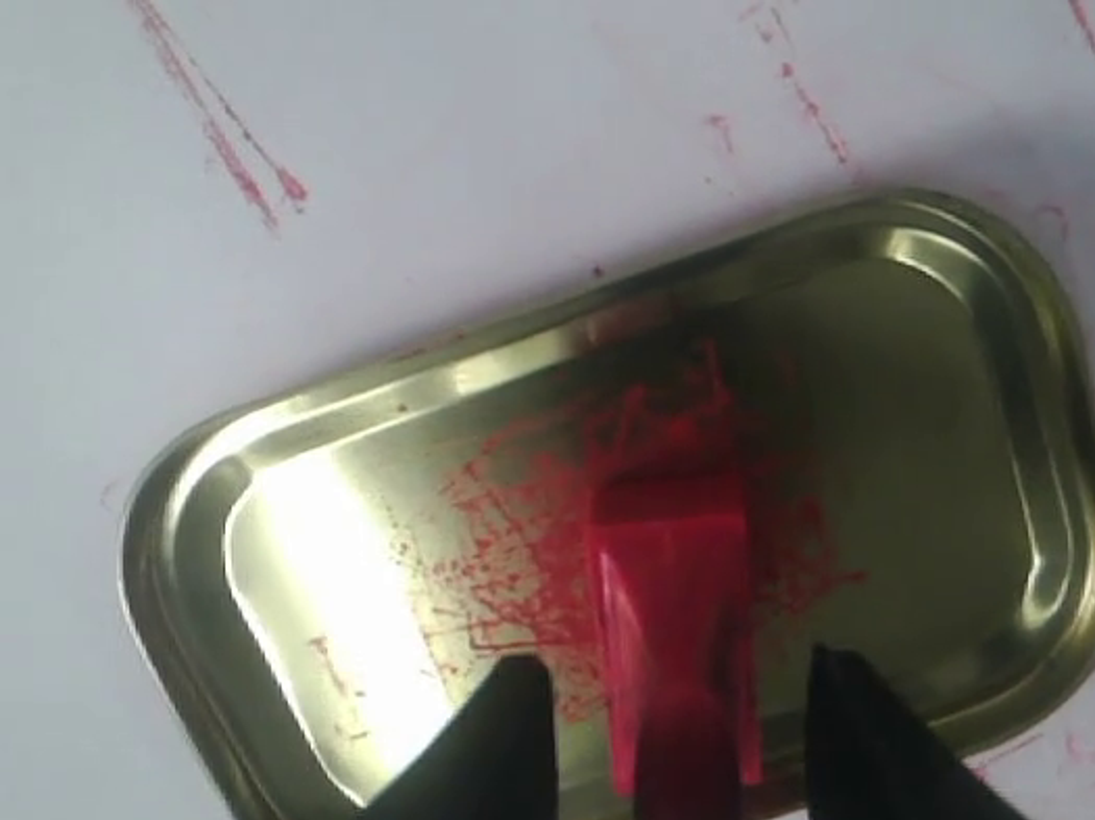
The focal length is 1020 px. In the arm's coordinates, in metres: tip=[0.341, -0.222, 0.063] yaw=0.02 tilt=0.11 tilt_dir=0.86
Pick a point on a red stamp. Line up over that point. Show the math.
Red stamp: at (668, 564)
Spot straight below the gripper: (680, 727)
Gap right in the image ≈ 0.000 m
Gap up in the image ≈ 0.013 m
Image right, in the arm's axes = (cos(yaw), sin(yaw)) = (cos(0.02), sin(0.02)) = (1.000, 0.020)
Image up, in the arm's axes = (-sin(yaw), cos(yaw)) = (-0.020, 1.000)
Move = gap right × image right + gap up × image up = 0.000 × (1.000, 0.020) + 0.013 × (-0.020, 1.000) = (0.000, 0.013) m
Goal = tip + move = (0.341, -0.222) + (0.000, 0.013) = (0.341, -0.209) m
Distance to move = √(0.000² + 0.013²) = 0.013 m
Lined up before moving (within 0.02 m)? 0.013 < 0.02, so yes
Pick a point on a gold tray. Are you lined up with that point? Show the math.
Gold tray: at (939, 418)
Spot straight below the gripper: (680, 727)
Gap right in the image ≈ 0.041 m
Gap up in the image ≈ 0.027 m
Image right, in the arm's axes = (cos(yaw), sin(yaw)) = (cos(0.02), sin(0.02)) = (1.000, 0.020)
Image up, in the arm's axes = (-sin(yaw), cos(yaw)) = (-0.020, 1.000)
Move = gap right × image right + gap up × image up = 0.041 × (1.000, 0.020) + 0.027 × (-0.020, 1.000) = (0.040, 0.028) m
Goal = tip + move = (0.341, -0.222) + (0.040, 0.028) = (0.381, -0.194) m
Distance to move = √(0.040² + 0.028²) = 0.049 m
Lined up (within 0.02 m)? 0.049 ≥ 0.02, so no
